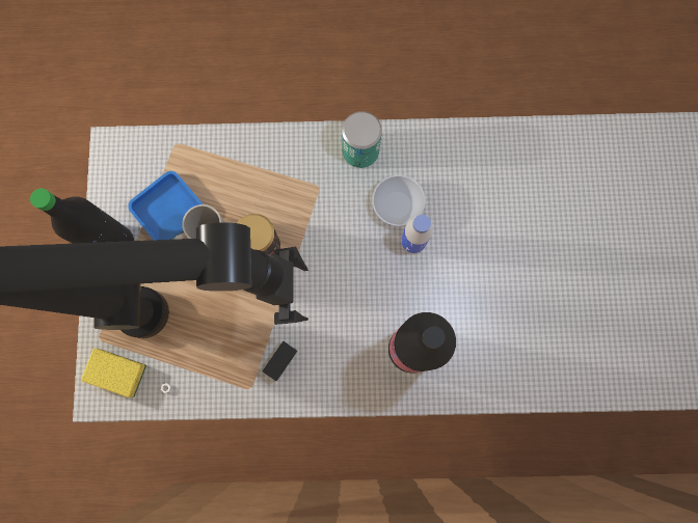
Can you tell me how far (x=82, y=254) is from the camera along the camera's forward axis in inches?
29.22

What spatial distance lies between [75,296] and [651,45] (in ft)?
6.651

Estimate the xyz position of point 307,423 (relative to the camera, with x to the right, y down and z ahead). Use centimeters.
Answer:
(-12.4, 49.1, 185.9)

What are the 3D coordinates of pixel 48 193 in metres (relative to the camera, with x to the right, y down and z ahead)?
(-0.448, -0.101, 0.910)

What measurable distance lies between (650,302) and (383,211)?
21.14 inches

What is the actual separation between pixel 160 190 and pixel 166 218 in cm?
6.0

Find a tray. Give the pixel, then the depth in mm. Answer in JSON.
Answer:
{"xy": [163, 205], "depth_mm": 1215}

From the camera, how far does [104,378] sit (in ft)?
3.689

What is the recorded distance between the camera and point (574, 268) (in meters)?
1.196

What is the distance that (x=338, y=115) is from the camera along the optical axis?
2.053 meters

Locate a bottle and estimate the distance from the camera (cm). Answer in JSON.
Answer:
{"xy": [417, 235], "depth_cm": 108.0}

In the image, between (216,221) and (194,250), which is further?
(216,221)

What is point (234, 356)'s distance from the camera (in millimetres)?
1161

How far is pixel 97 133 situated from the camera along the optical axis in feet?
4.096

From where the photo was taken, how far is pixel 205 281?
2.586ft

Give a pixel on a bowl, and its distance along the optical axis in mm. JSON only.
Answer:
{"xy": [398, 199], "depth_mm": 1218}

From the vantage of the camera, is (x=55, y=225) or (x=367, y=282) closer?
(x=55, y=225)

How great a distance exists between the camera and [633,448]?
1.848m

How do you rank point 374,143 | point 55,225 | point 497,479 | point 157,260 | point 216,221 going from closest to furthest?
point 157,260, point 55,225, point 374,143, point 216,221, point 497,479

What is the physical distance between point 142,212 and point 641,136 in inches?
39.68
